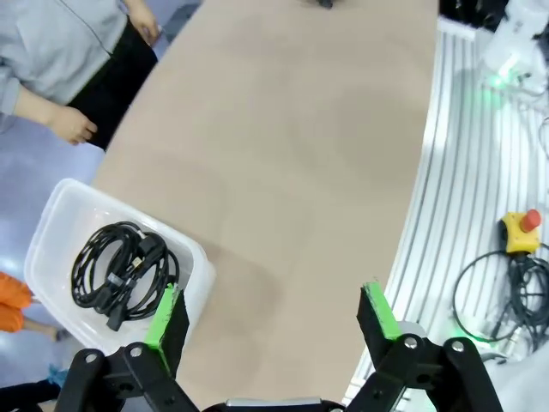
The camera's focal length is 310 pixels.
Question: How far would I have to move to get from the surface at [222, 401] to the surface at [219, 348] in a straight line?
Answer: 8.8 centimeters

Question: Work out how far the surface at [264, 356] is from the surface at [81, 25].
Answer: 84.1 centimeters

Question: Can you tell how far the surface at [81, 25] is from the camera?
Answer: 57.1 centimeters

Question: What's the z-distance of the surface at [264, 356] from the camera?
Answer: 43.2 centimeters

Question: Identify the one closer to the camera: the surface at [388, 393] or the surface at [222, 401].
Answer: The surface at [388, 393]

Question: Give the depth of the surface at [536, 292] relative to the camera.
Answer: 49.1 centimeters

